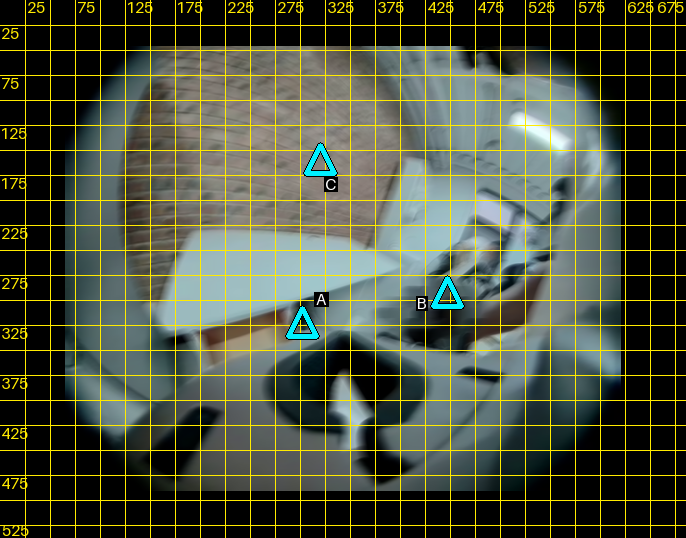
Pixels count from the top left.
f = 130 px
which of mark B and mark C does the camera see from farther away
mark C
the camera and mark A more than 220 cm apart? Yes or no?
No
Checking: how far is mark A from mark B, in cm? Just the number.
109.9
